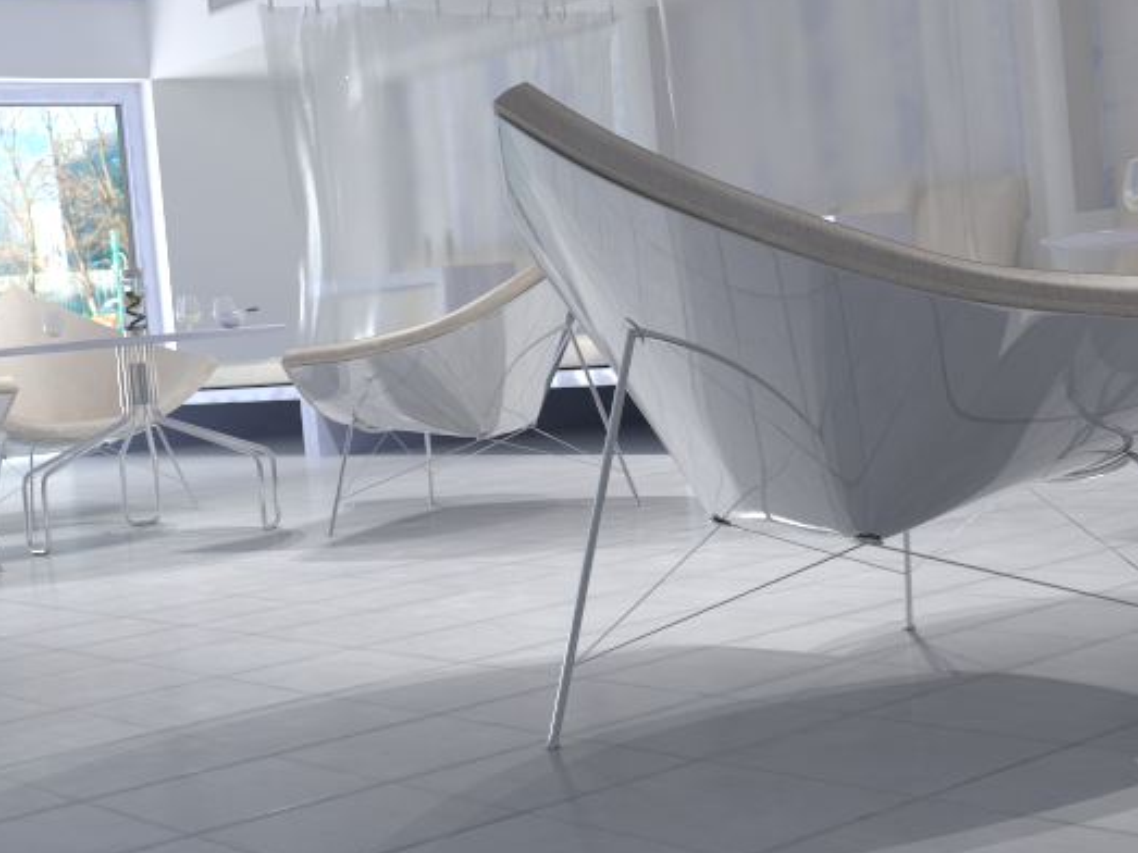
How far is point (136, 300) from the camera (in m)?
5.170
